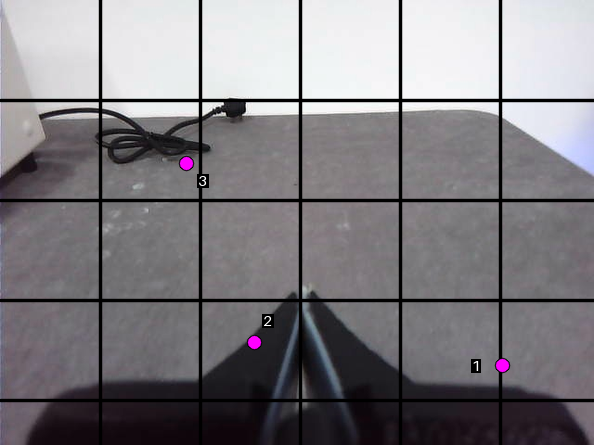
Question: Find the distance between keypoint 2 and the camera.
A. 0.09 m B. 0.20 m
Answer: A.

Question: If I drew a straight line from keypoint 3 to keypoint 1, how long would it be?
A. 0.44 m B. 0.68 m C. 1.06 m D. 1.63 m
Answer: A.

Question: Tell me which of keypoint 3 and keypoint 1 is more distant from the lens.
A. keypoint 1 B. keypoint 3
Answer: B.

